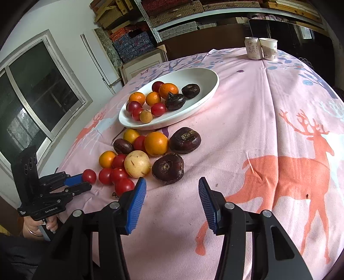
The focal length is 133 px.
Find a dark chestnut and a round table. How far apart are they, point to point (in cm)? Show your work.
Dark chestnut: pixel (168, 168), depth ~ 16.3 cm
Round table: pixel (268, 129), depth ~ 15.9 cm
Offset in the image plane ~ 15.8 cm
Depth offset = 16.3 - 15.9 = 0.4 cm
Straight-line distance = sqrt(offset in the image plane**2 + depth offset**2) = sqrt(15.8**2 + 0.4**2) = 15.8 cm
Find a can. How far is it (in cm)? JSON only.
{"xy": [253, 48], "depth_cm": 31.4}
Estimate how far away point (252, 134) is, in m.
0.167
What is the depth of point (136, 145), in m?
0.218
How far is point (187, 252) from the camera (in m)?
0.099
